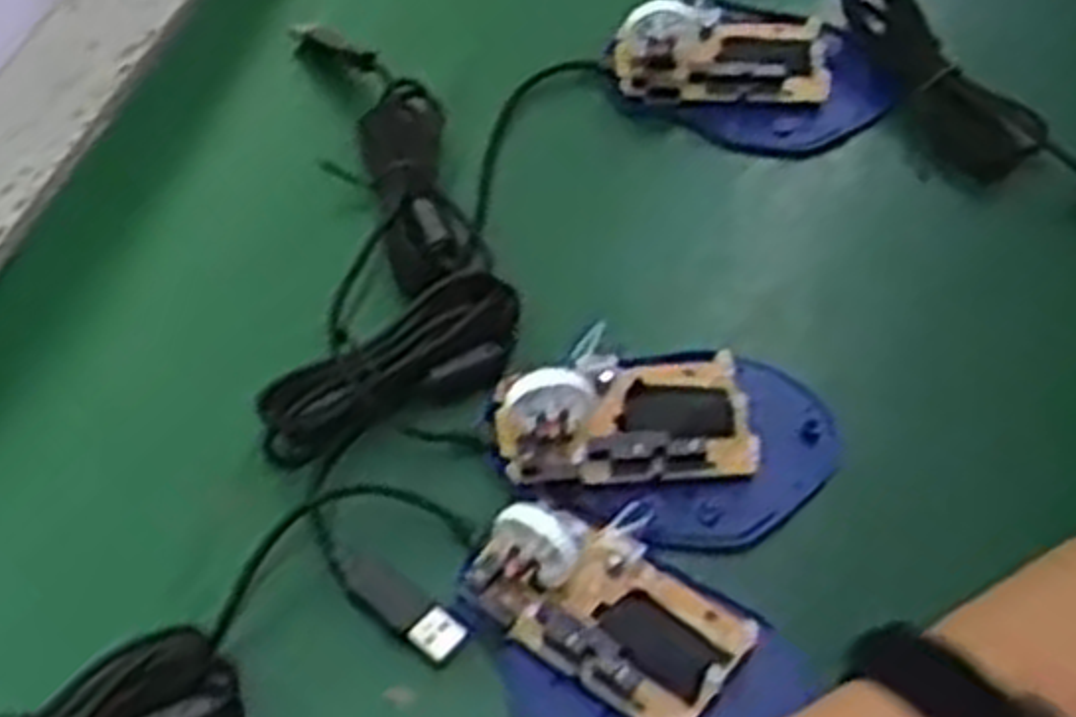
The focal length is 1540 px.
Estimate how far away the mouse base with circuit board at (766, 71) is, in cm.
57.7
